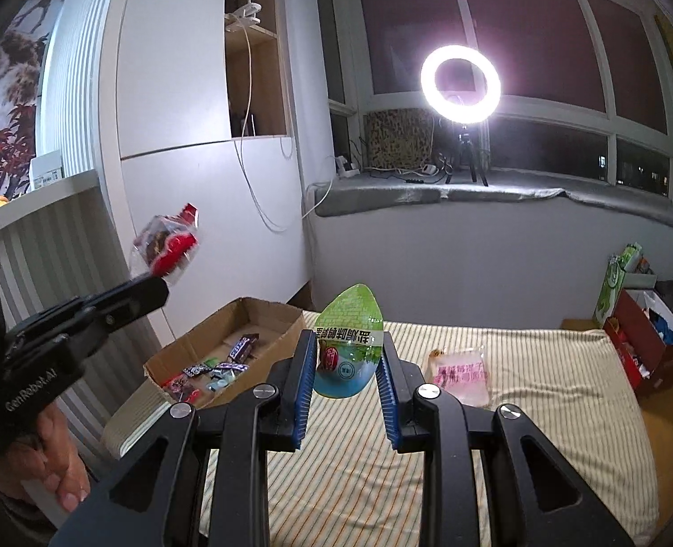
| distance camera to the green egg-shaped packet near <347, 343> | 10.2 centimetres. |
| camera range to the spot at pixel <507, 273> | 75.0 centimetres. |
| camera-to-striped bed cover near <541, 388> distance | 28.3 centimetres. |
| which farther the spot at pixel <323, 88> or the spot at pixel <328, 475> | The spot at pixel <323, 88>. |
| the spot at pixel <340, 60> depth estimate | 122.0 centimetres. |
